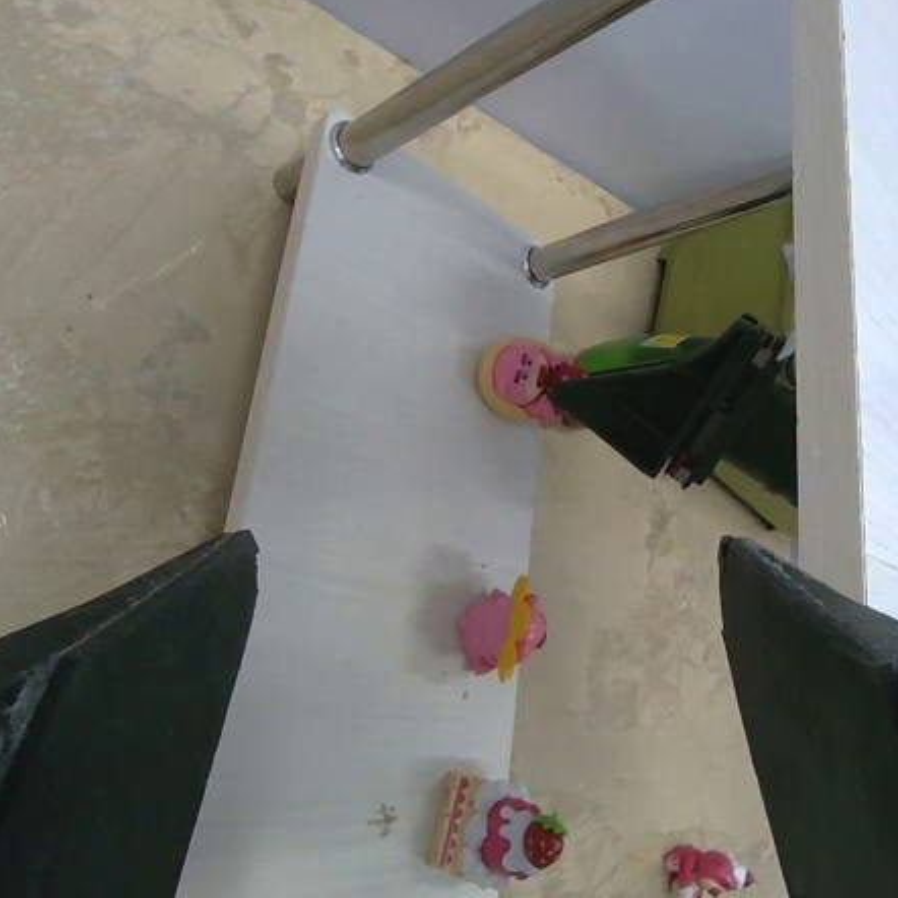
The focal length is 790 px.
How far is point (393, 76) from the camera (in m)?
0.569
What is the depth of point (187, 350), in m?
0.426
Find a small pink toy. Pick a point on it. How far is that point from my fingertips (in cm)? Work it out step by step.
Where the fingertips would meet: at (483, 548), depth: about 14.8 cm
Small pink toy: at (683, 858), depth: about 66.8 cm
Ahead = object depth - fingertip depth = 66.8 - 14.8 = 52.0 cm
Right of the fingertips: about 14.1 cm
Down from the fingertips: about 35.1 cm
Total distance = sqrt(ahead^2 + right^2 + down^2) = sqrt(52.0^2 + 14.1^2 + 35.1^2) = 64.3 cm
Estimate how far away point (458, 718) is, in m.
0.445
